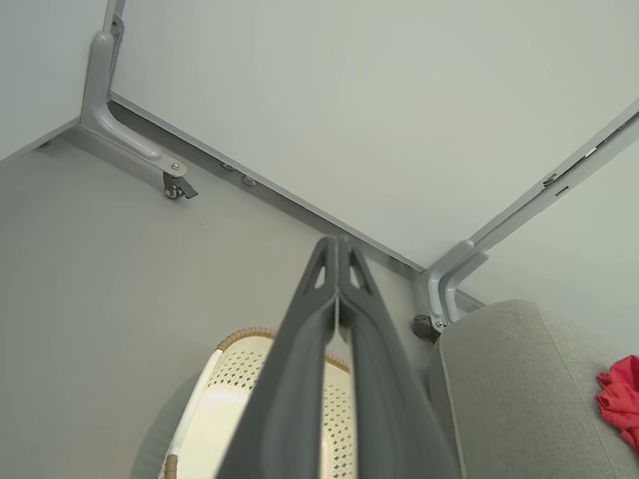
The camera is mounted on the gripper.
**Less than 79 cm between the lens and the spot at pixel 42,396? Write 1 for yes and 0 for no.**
1

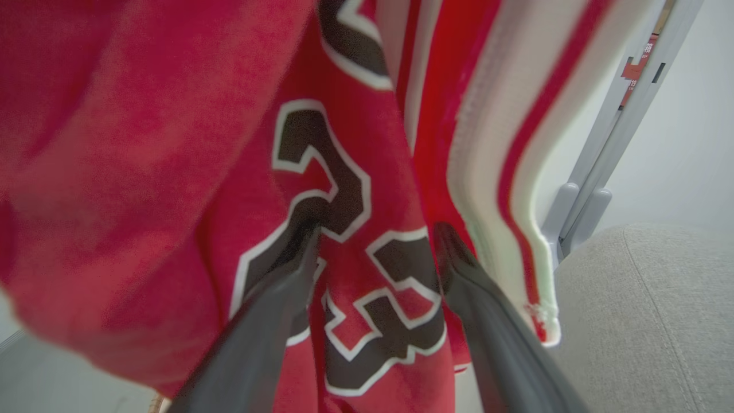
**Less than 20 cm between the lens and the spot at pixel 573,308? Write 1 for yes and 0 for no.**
0

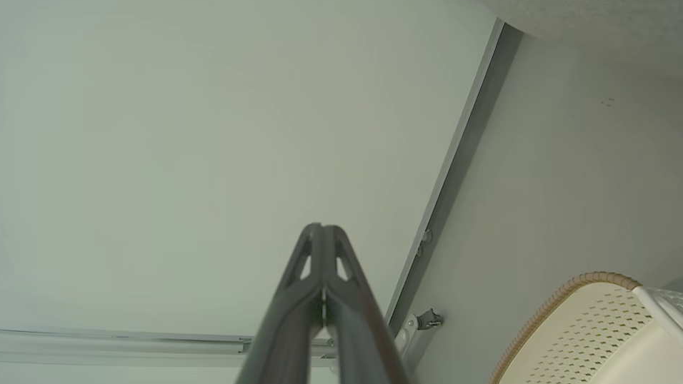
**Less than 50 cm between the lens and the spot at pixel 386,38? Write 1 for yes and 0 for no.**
0

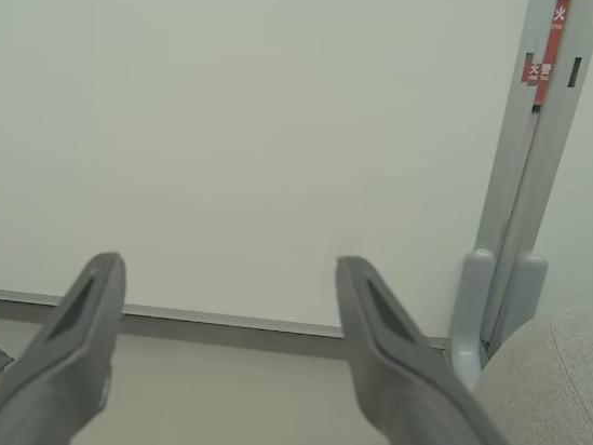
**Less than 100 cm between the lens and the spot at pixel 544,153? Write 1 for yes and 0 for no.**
1

